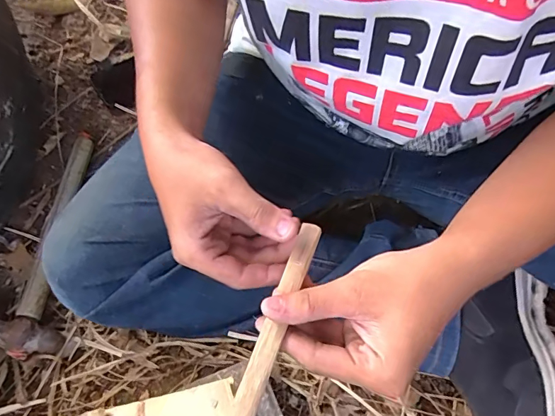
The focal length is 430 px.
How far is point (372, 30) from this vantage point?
0.29 meters

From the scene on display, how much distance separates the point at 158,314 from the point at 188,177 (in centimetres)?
17.5

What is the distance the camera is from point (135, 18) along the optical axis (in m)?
0.37

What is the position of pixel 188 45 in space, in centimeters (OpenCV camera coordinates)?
(-7.2, -12.9, 35.1)

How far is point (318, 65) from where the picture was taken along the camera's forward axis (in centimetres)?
32.7

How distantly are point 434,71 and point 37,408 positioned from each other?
18.66 inches

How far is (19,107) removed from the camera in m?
0.49

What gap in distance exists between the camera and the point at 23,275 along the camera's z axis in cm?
49.9

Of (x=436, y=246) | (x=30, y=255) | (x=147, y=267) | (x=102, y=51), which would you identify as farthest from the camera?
(x=102, y=51)

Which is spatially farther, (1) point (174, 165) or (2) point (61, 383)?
(2) point (61, 383)

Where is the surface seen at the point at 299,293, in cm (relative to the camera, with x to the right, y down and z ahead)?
(1.2, 5.1, 25.0)

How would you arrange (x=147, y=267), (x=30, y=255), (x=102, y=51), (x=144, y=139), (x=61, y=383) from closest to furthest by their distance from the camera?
(x=144, y=139) → (x=147, y=267) → (x=61, y=383) → (x=30, y=255) → (x=102, y=51)

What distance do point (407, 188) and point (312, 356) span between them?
0.30 meters

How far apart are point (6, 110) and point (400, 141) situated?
0.41 m

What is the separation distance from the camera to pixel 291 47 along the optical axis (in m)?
0.32

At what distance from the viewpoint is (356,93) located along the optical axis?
1.104ft

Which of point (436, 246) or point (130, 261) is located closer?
point (436, 246)

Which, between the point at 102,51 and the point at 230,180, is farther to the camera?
the point at 102,51

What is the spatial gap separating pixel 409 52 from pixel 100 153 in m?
0.46

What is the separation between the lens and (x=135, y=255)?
14.76 inches

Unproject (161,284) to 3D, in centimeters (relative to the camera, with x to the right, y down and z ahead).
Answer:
(-10.3, 6.8, 37.2)

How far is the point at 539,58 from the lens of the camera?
0.29m

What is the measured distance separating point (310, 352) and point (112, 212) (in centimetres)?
23.2
